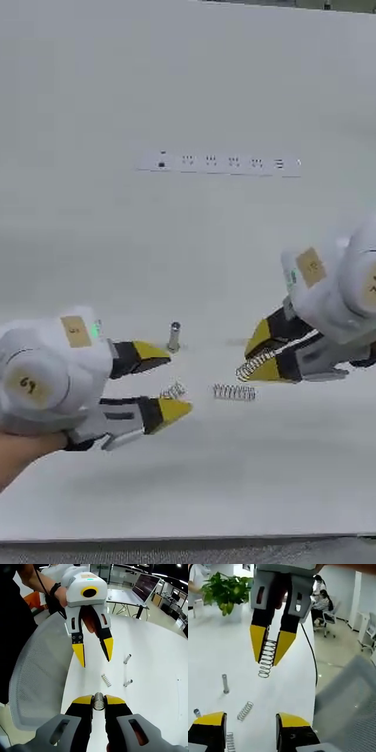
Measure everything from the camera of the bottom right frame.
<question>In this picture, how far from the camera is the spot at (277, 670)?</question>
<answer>422 millimetres.</answer>
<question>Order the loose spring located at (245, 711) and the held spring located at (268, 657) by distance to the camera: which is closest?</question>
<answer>The held spring.</answer>
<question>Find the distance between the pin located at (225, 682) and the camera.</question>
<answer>288 millimetres.</answer>
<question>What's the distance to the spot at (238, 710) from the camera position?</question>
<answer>269 millimetres.</answer>
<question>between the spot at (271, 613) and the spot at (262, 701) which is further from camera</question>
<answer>The spot at (262, 701).</answer>
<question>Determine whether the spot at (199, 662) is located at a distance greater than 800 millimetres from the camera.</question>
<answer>No.</answer>
